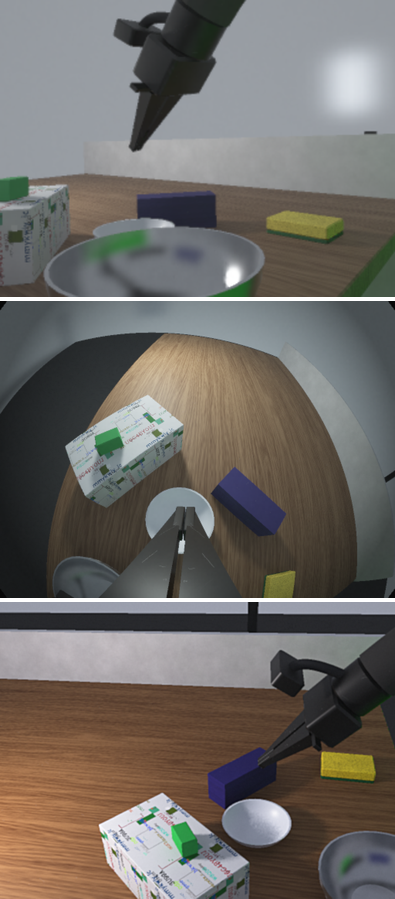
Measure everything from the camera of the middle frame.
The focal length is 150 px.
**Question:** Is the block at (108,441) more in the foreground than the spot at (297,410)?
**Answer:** Yes.

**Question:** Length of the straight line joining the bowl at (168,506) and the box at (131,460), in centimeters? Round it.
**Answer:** 11 cm.

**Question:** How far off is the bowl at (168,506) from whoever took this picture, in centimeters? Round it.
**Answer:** 26 cm.

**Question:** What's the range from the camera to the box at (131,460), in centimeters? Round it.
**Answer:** 22 cm.

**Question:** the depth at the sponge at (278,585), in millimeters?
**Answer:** 173 mm.

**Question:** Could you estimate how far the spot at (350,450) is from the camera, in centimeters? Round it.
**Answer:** 37 cm.

